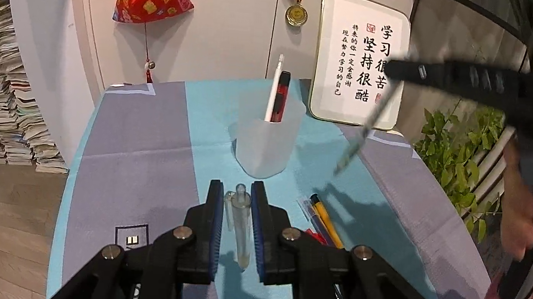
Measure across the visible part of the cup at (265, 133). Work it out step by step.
Physical size: about 7.0 cm
Endpoints: (237, 132), (296, 136)
Size in the image = sqrt((296 - 237)^2 + (136 - 132)^2) = 59 px
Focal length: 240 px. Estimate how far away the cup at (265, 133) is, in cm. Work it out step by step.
Depth = focal length * physical size / size in the image = 240 * 7.0 / 59 = 28.5 cm
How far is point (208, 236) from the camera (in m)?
0.076
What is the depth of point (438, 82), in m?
0.106
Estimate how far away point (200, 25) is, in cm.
59.1
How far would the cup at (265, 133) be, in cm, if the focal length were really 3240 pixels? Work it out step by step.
Depth = focal length * physical size / size in the image = 3240 * 7.0 / 59 = 384.4 cm
